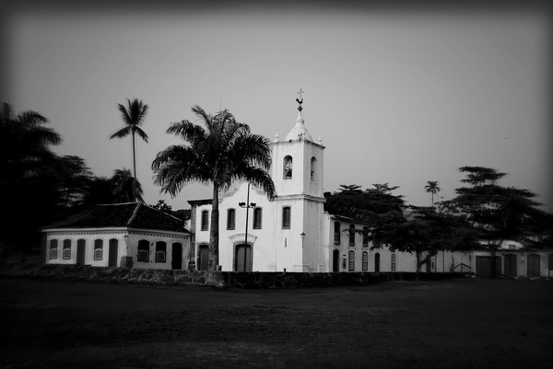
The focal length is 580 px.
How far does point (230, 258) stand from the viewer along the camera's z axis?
3950cm

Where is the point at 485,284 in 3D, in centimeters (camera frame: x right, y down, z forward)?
(1189, 572, 3284)

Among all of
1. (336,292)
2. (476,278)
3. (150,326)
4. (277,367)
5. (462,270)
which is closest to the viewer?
(277,367)

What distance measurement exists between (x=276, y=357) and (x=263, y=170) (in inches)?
691

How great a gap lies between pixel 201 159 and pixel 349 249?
18.1 metres

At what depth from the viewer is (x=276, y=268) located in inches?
1468

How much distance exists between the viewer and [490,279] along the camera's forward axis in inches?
1780

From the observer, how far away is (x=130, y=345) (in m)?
10.4

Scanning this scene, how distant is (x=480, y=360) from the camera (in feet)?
33.2

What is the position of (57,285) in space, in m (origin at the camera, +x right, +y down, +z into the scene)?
(-8.24, 3.82, 21.72)

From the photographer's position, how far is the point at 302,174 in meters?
37.0

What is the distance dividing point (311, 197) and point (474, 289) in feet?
43.3

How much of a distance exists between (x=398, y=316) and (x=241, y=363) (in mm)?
6081

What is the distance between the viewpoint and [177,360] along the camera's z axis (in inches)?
374

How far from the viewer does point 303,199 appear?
36750 millimetres

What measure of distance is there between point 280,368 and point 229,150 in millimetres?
17305

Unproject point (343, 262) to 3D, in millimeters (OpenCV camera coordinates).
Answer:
(4610, 5405, 39781)

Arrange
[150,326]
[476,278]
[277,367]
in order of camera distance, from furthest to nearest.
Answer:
[476,278] → [150,326] → [277,367]

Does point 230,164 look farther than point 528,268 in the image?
No

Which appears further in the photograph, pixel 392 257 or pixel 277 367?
pixel 392 257

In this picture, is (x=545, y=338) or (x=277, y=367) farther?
(x=545, y=338)

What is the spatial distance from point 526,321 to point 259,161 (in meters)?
14.6

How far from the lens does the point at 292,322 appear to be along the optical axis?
1300cm
